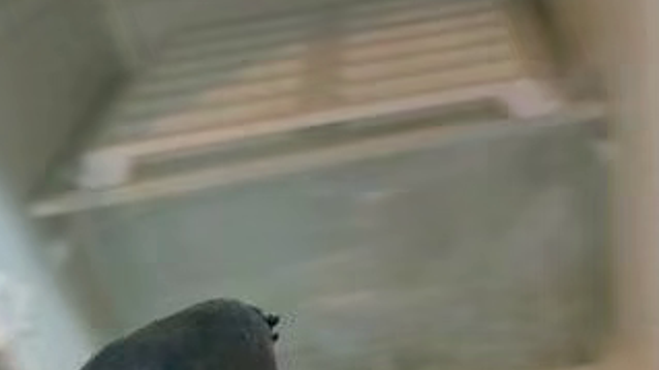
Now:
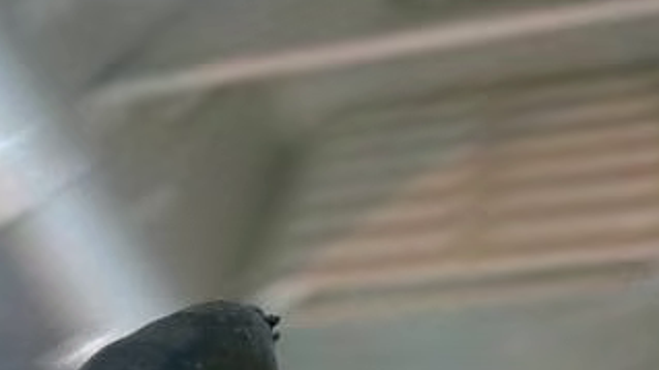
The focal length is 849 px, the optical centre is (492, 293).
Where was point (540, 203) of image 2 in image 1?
[380, 71]
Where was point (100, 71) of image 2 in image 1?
out of view
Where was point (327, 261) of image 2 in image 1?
[159, 133]
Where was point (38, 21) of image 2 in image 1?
out of view
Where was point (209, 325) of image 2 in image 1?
on the gripper
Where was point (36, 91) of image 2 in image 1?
out of view
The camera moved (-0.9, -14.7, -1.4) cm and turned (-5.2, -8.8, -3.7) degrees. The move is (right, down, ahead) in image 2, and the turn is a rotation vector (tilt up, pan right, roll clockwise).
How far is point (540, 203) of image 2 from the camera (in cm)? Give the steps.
In image 1: (380, 71)
Lens distortion: small
With the camera's turn undone = (380, 71) rotated by (5.2, 8.8, 3.7) degrees = (527, -14)
Shift in y = -14 - 203 = -217 px
Pixels from centre = -14 - 293 = -307 px
Depth = (focal length * move down - pixels from centre * move ahead) / shift = (849 * (-14.7) - (-307) * (-1.4)) / (-217) = (-12480.3 - 429.8) / (-217) = -12910.1 / (-217) = 59.5 cm
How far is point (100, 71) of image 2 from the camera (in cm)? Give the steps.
In image 1: out of view, so can't triangulate
Depth ~ 48.3 cm
